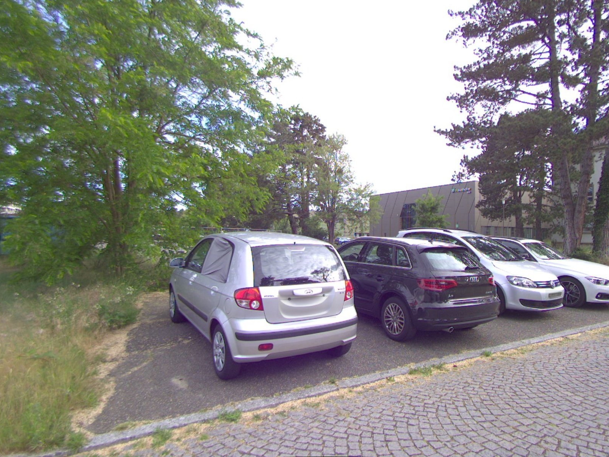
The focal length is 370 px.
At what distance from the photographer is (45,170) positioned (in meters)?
7.08

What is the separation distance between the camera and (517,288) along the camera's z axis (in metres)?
6.65

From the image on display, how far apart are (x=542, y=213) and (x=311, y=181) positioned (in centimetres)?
2586

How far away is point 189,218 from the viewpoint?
7.20m

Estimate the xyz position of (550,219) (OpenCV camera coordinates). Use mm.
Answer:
(32057, -1091, 46712)

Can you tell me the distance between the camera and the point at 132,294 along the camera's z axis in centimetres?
729

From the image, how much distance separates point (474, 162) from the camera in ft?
58.4

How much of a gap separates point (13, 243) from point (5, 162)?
1999mm

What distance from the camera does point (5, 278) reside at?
325 inches

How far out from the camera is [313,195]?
47.5 m

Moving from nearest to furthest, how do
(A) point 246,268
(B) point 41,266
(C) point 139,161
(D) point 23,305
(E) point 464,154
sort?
(A) point 246,268 < (C) point 139,161 < (D) point 23,305 < (B) point 41,266 < (E) point 464,154

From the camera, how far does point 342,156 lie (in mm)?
46781

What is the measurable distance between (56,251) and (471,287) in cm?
804

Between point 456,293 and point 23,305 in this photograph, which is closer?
point 456,293

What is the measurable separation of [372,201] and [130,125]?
41.5m

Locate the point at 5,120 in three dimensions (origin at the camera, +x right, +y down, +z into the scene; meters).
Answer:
(-6.19, -2.15, 8.25)

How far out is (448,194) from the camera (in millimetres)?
62119

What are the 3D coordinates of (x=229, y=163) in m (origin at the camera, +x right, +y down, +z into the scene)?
(-1.99, -1.67, 10.18)

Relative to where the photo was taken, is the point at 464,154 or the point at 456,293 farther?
the point at 464,154

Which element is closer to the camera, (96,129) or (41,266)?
(96,129)

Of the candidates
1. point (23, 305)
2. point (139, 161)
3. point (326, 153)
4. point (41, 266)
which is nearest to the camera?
point (139, 161)

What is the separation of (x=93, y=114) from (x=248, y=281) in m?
3.35

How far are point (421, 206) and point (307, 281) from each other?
48.9m
